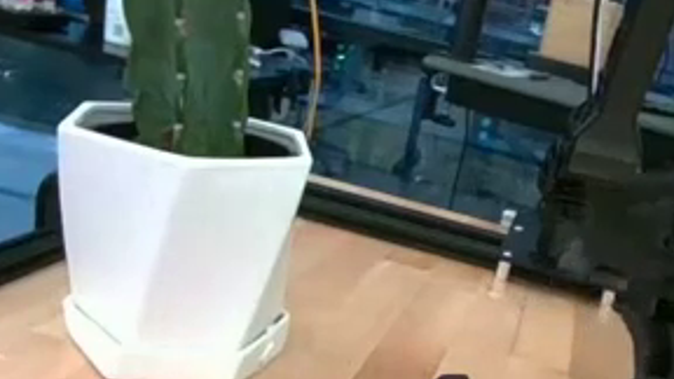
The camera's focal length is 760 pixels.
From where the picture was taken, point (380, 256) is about 73.3 centimeters away.
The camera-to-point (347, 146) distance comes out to 364.1 centimeters.
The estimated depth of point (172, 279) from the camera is 42.6 centimeters.
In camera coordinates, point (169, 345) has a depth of 44.4 centimeters.
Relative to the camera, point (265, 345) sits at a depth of 47.9 centimeters.
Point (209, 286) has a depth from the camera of 43.3 centimeters.
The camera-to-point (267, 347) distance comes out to 48.5 centimeters.
